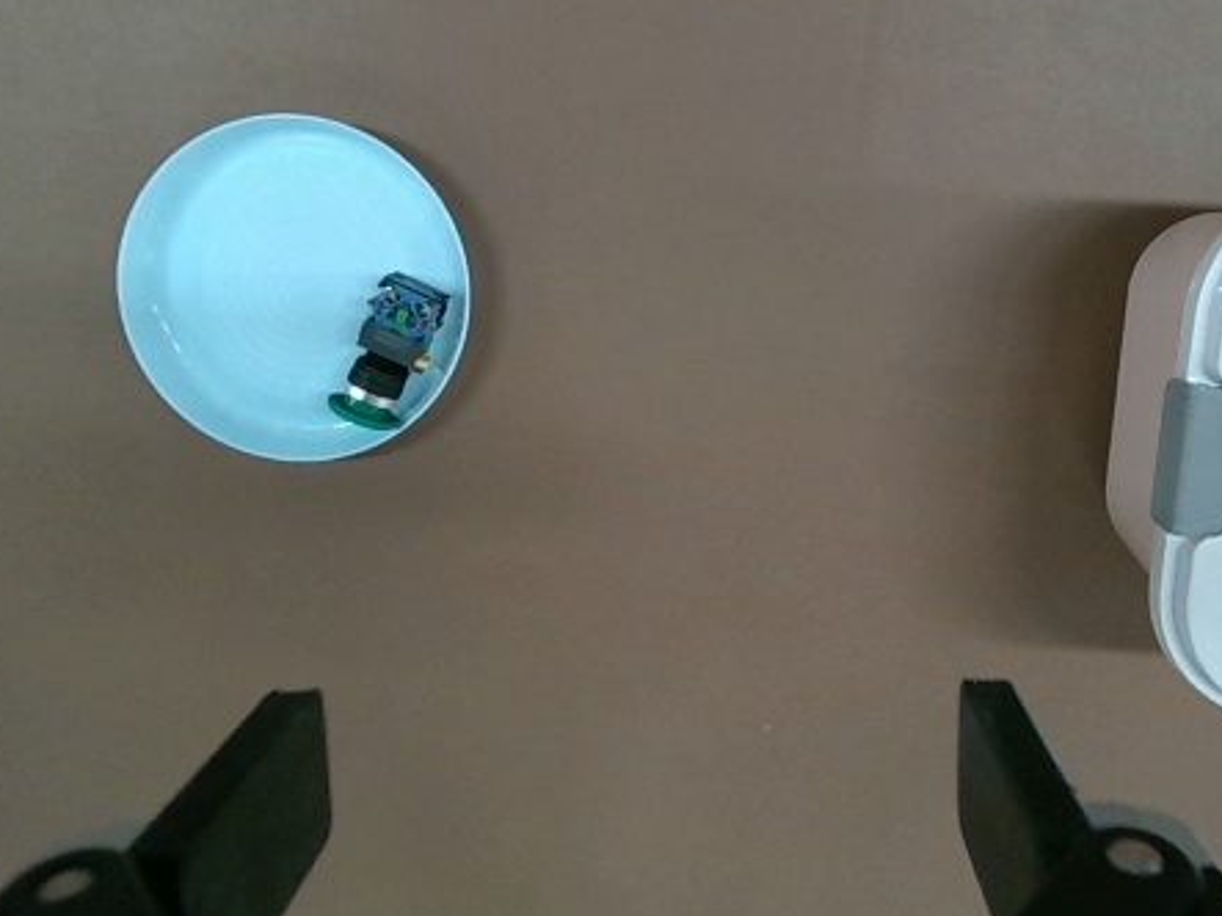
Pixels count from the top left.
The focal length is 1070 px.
With the gripper opened to 260 millimetres, will the pale blue plate at pixel (257, 244) fit between the fingers? Yes or no?
yes
